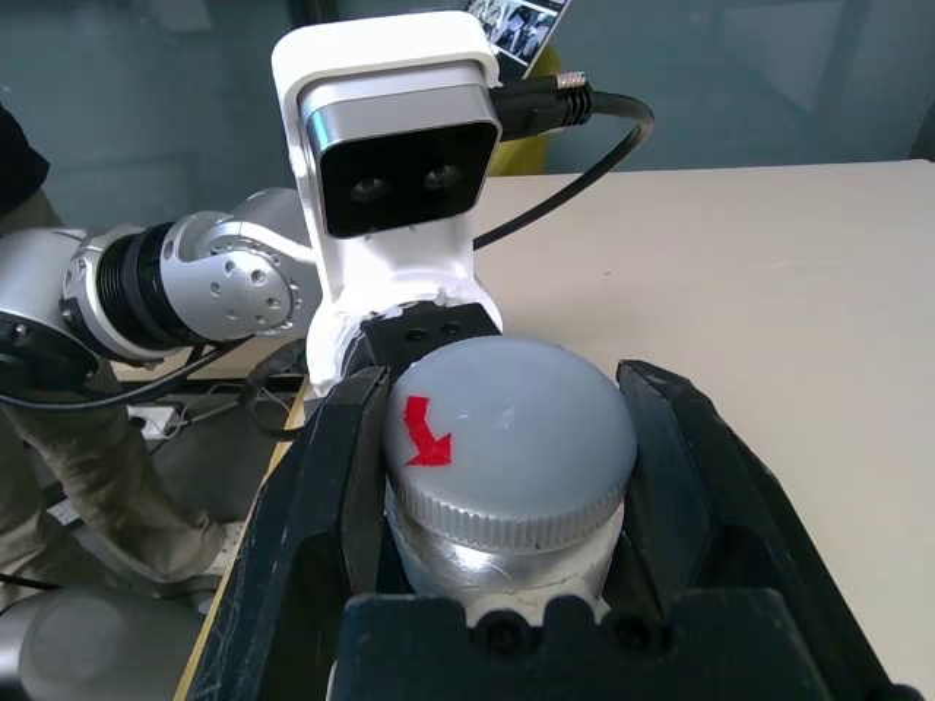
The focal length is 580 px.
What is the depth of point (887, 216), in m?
0.550
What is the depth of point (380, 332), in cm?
18.5
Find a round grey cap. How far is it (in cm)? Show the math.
Position in the image: (512, 441)
Endpoints: (387, 430), (635, 459)
Apparent size = √((635 − 387)² + (459 − 430)²) = 250 px
Actual size ≈ 4.8 cm
Distance = focal length × actual size ÷ apparent size = 580 × 4.8 ÷ 250 = 11.1 cm
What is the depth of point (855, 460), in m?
0.328
